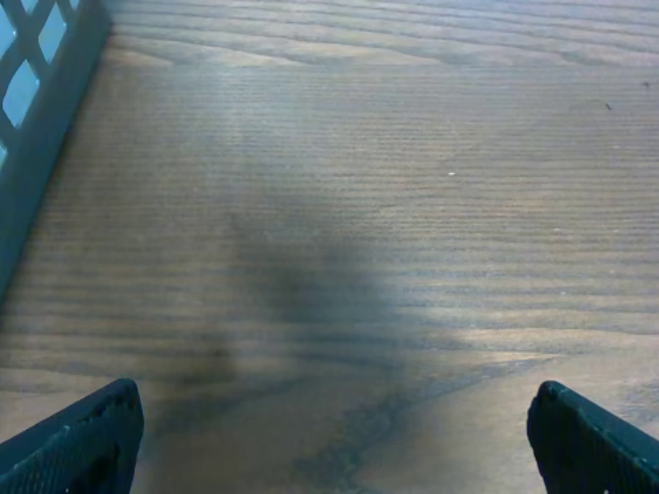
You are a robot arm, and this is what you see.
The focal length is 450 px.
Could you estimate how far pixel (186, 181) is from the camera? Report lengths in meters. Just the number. 0.217
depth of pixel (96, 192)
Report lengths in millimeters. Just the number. 211
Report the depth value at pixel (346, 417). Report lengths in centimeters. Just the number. 17.2
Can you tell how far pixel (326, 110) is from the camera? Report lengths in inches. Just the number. 9.7
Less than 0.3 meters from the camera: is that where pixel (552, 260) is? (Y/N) Y
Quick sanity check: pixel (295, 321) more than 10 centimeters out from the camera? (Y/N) Y
